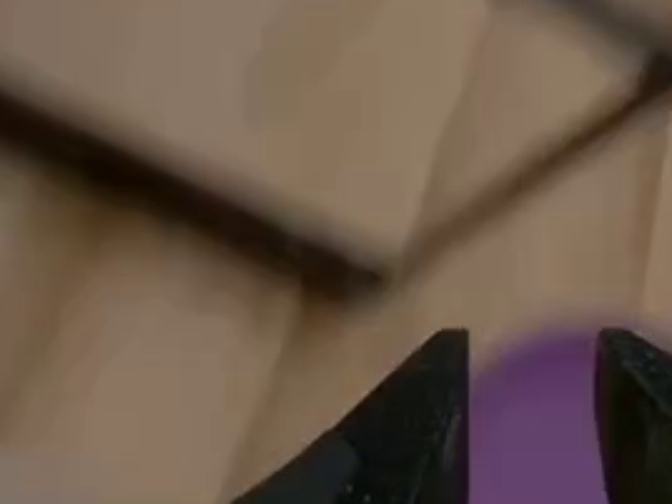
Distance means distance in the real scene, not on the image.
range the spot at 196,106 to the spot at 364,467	199 millimeters
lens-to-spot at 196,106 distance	252 millimeters
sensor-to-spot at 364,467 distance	68 millimeters
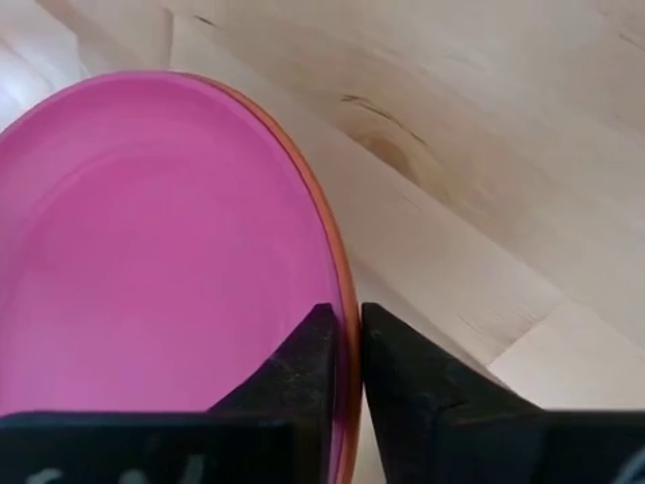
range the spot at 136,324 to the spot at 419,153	113 millimeters
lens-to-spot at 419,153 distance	146 millimeters
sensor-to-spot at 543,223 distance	132 millimeters
